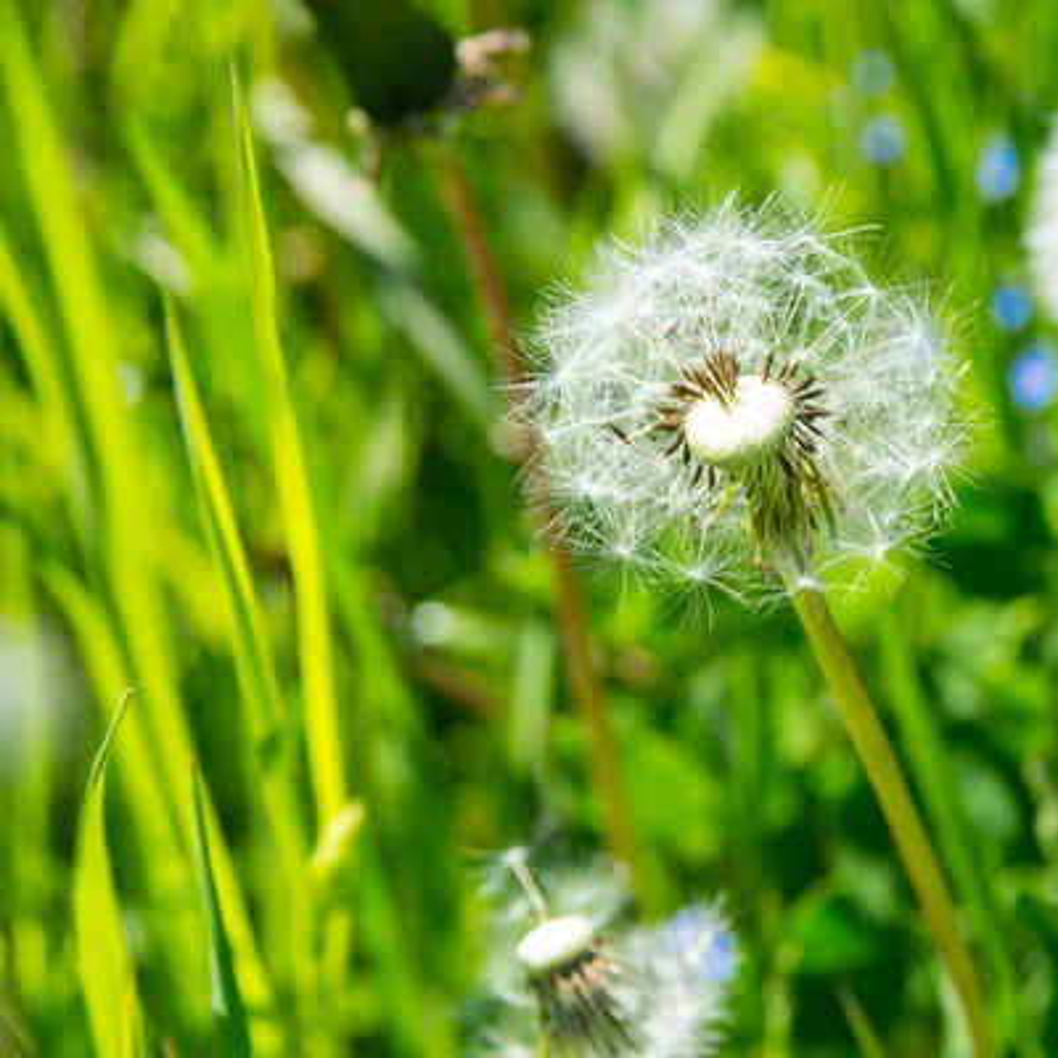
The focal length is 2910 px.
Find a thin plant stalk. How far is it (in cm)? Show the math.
Position in the image: (559, 556)
Opposite edges: (448, 149), (644, 905)
Apparent size = √((644 - 448)² + (905 - 149)²) = 781 px
Actual size ≈ 9.7 cm
Distance from the camera = focal length × actual size / apparent size = 2910 × 9.7 / 781 = 36.1 cm
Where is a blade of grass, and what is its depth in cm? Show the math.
Position in the image: (294, 548)
Opposite edges: (231, 72), (334, 1009)
Apparent size = √((334 - 231)² + (1009 - 72)²) = 943 px
Actual size ≈ 10.8 cm
Distance from the camera = focal length × actual size / apparent size = 2910 × 10.8 / 943 = 33.3 cm
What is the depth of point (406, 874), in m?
0.396
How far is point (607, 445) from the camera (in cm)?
28.8
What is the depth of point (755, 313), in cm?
29.0
